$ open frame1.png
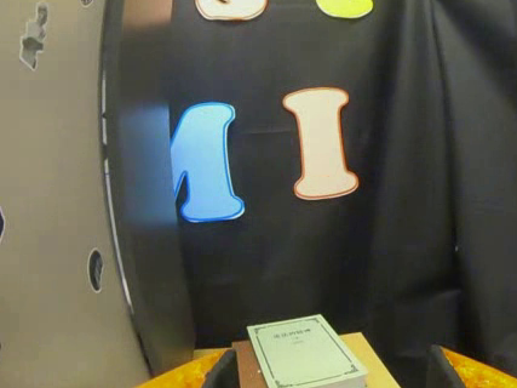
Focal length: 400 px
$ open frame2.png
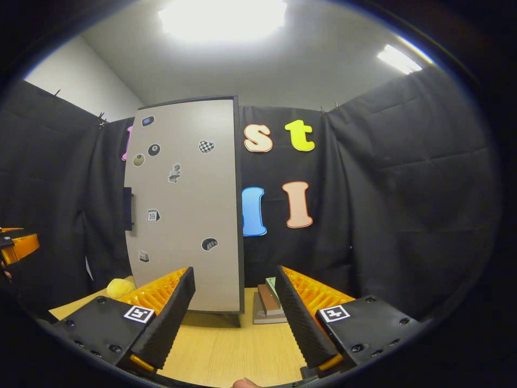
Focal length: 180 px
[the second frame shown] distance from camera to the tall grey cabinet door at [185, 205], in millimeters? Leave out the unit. 282
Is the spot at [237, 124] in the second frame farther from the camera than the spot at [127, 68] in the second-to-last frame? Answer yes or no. No.
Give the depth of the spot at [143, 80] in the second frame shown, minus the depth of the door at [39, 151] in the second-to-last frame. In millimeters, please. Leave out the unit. 1114
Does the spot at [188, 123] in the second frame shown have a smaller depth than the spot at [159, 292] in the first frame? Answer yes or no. Yes.
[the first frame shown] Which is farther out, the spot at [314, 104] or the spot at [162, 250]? spot at [314, 104]
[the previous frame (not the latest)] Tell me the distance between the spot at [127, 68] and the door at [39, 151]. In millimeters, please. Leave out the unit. 214
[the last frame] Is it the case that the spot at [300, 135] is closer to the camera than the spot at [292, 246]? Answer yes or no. No.
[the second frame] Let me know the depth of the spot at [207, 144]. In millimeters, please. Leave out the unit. 299
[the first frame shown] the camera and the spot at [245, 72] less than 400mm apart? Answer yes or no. No.
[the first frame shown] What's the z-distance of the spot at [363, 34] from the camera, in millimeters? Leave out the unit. 929
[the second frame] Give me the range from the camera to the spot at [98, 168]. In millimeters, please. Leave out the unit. 710
